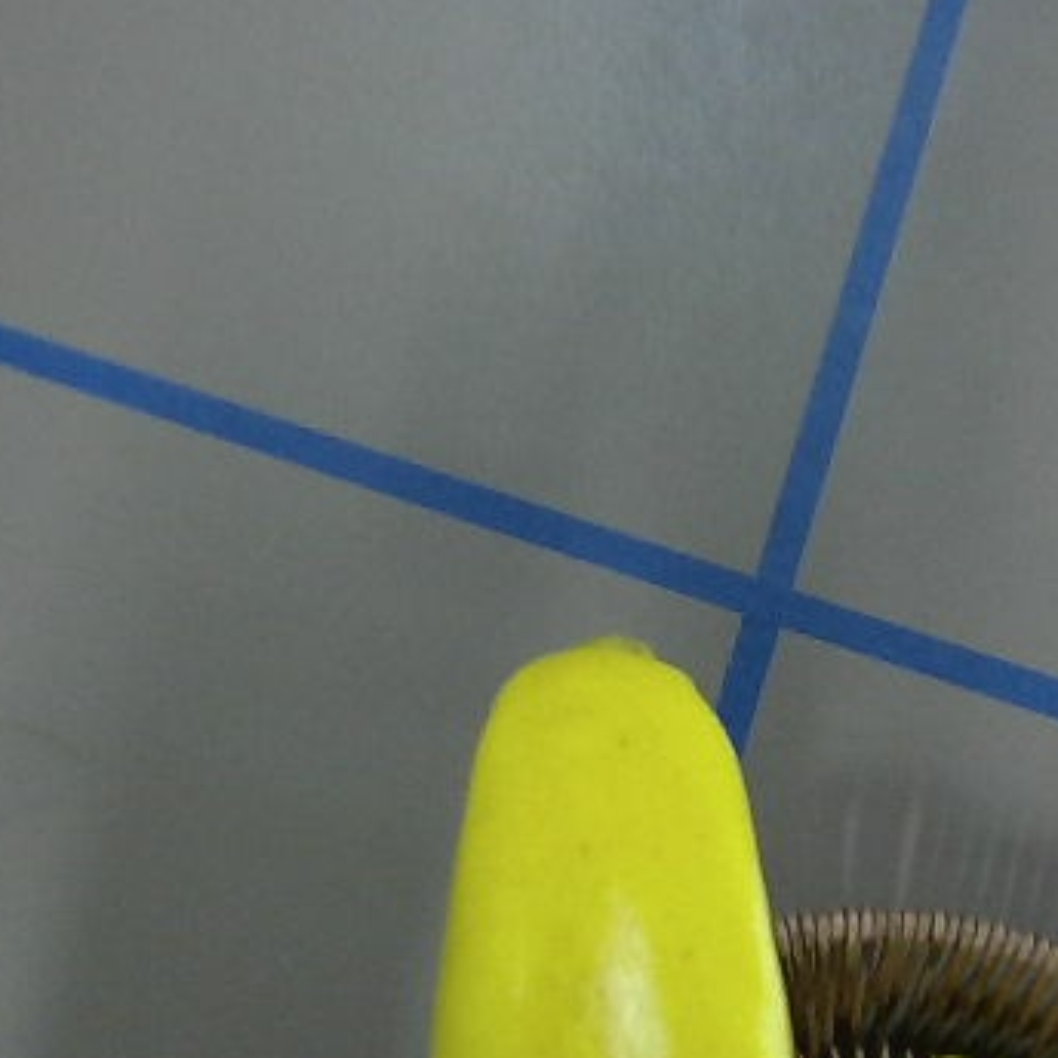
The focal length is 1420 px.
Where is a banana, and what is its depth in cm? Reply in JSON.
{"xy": [613, 1050], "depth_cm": 14.8}
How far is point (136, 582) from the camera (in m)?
0.367
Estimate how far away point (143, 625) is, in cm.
36.5
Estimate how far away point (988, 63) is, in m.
0.389
